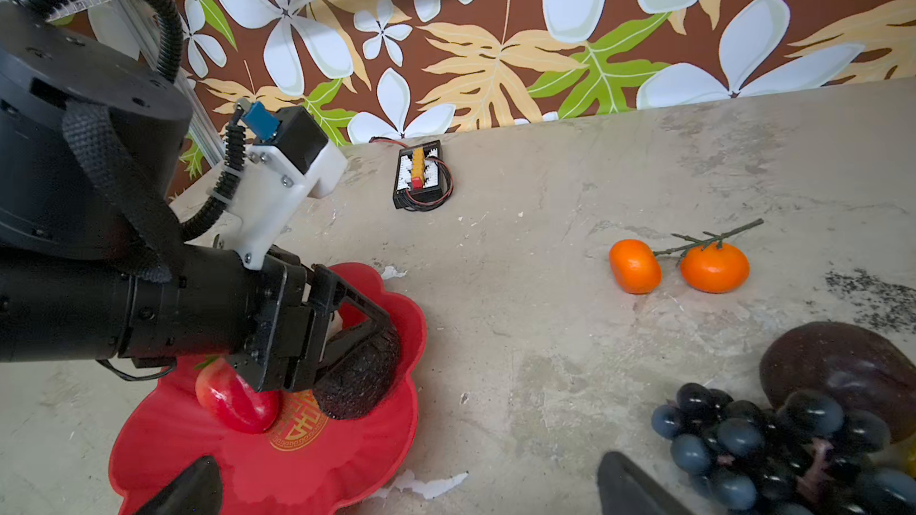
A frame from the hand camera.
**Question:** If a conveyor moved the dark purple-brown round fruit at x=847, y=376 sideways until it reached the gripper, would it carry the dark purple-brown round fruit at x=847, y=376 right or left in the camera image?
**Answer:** Left

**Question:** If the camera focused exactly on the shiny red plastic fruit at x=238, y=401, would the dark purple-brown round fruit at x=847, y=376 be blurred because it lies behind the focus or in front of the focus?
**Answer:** In front of the focus

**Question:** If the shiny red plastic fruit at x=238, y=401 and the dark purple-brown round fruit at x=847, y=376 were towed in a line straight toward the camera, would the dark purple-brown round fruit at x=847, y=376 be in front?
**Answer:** Yes

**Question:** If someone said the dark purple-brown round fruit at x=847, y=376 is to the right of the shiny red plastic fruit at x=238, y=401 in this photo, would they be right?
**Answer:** Yes

